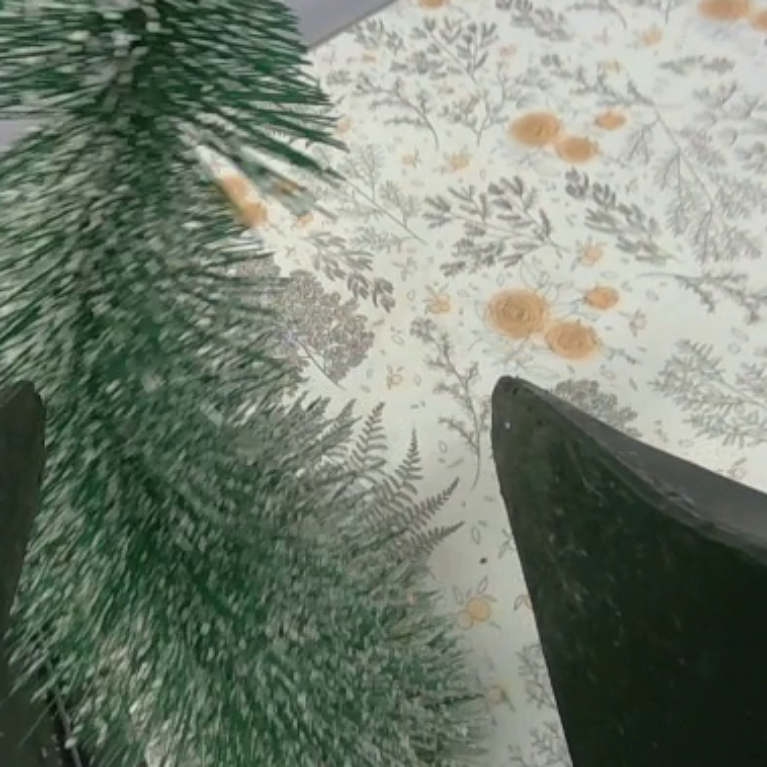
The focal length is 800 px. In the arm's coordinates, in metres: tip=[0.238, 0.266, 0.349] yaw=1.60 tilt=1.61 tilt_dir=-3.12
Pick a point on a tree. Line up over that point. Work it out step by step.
Tree: pixel (146, 306)
Where the gripper would land: below the image
Offset right in the image ≈ -0.024 m
Offset up in the image ≈ 0.027 m
Image right, in the arm's axes = (cos(yaw), sin(yaw)) = (cos(1.60), sin(1.60)) = (-0.029, 1.000)
Image up, in the arm's axes = (-sin(yaw), cos(yaw)) = (-1.000, -0.029)
Move = offset right · image right + offset up · image up = -0.024 · (-0.029, 1.000) + 0.027 · (-1.000, -0.029) = (-0.026, -0.025) m
Target = tip + move = (0.238, 0.266) + (-0.026, -0.025) = (0.212, 0.241) m
Length of the move = √((-0.026)² + (-0.025)²) = 0.036 m
Lined up already (within 0.02 m)? 0.036 ≥ 0.02, so no
